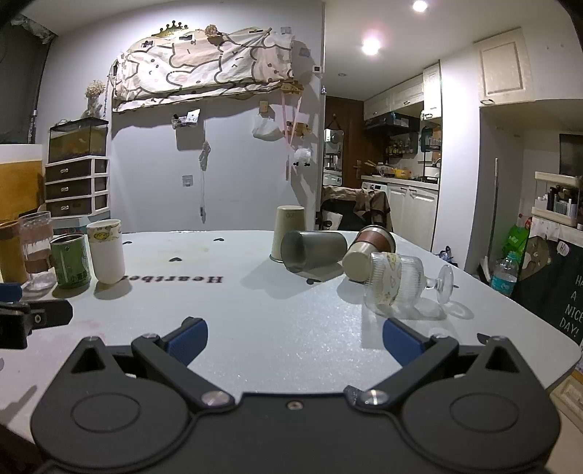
In this image, the depth of the spot at pixel <488, 61> is roughly 102 centimeters.
As far as I can tell, the spot at pixel <367, 128> is 308 centimeters from the camera.
The real-world distance between the spot at pixel <351, 35> and the spot at pixel <367, 128> is approximately 169 centimeters.
The distance between the lens and the spot at pixel <262, 80> is 110 centimeters.
The distance from the camera to the spot at pixel <523, 294> comes out to 116 centimeters.
From where the picture was taken, the spot at pixel <117, 340> is about 24 centimeters away.
Of the spot at pixel <351, 35> and the spot at pixel <293, 272>, the more remote from the camera is the spot at pixel <351, 35>.
